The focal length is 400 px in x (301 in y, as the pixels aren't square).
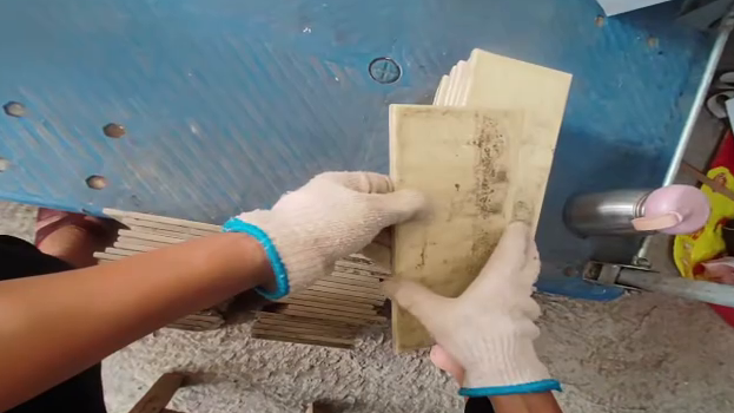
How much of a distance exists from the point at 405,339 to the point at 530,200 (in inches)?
8.61

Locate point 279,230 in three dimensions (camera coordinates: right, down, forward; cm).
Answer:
(-4.5, 1.6, 20.7)

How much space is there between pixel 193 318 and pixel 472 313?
0.278m

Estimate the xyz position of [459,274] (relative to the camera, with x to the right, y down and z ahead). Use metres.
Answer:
(0.076, 0.073, 0.314)

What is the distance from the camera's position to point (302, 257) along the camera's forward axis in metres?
0.207

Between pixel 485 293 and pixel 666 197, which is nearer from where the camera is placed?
pixel 485 293

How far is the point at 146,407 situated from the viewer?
47.7cm

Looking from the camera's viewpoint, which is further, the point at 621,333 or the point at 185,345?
the point at 621,333

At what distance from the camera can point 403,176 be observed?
0.269 meters

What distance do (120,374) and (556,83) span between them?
0.773m

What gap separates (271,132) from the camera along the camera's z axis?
0.444 m

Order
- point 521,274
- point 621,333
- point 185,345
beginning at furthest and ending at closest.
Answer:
point 621,333, point 185,345, point 521,274

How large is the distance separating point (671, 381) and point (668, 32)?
880mm

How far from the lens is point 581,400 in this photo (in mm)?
738

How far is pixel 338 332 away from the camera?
0.405m

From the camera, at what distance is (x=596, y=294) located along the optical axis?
528 millimetres

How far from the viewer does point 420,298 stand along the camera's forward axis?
0.274 m

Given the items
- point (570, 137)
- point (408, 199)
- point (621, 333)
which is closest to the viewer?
point (408, 199)

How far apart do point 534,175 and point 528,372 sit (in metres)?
0.247

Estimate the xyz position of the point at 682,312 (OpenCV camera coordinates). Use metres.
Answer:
(0.671, 0.292, 0.791)

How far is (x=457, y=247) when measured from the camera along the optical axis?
12.08 inches

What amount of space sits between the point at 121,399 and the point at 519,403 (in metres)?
0.631

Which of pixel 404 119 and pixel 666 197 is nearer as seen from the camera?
pixel 404 119
